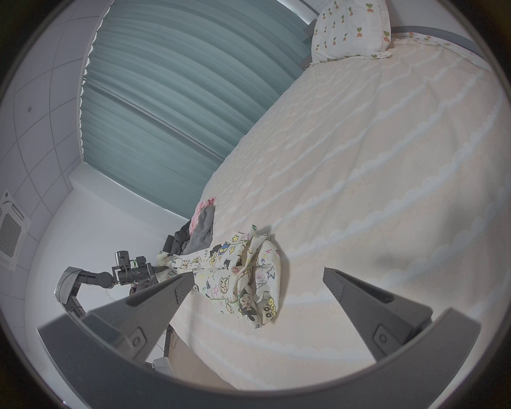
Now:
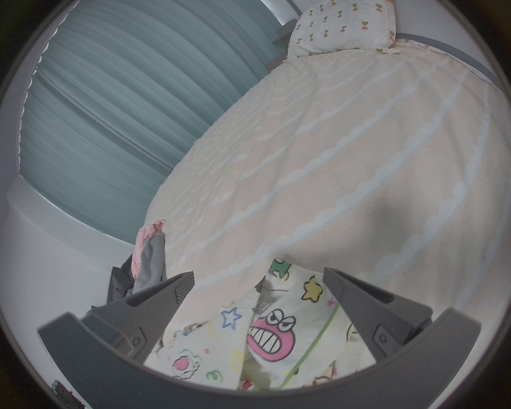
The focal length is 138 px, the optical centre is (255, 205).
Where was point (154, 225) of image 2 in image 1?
[208, 200]
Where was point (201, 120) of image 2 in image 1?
[246, 119]
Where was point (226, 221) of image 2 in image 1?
[246, 196]
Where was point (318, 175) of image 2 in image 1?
[282, 175]
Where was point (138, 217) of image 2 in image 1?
[194, 196]
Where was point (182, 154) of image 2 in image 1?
[231, 147]
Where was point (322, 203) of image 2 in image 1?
[278, 189]
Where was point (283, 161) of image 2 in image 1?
[274, 166]
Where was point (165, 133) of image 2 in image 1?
[217, 130]
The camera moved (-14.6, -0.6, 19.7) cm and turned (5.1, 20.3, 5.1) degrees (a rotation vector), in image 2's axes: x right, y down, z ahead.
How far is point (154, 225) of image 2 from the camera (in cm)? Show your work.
Match in image 1: (208, 200)
Lens distortion: too large to triangulate
Depth by eye ≈ 50.5 cm
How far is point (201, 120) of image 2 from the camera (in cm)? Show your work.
Match in image 1: (246, 119)
Lens distortion: too large to triangulate
Depth by eye ≈ 106.4 cm
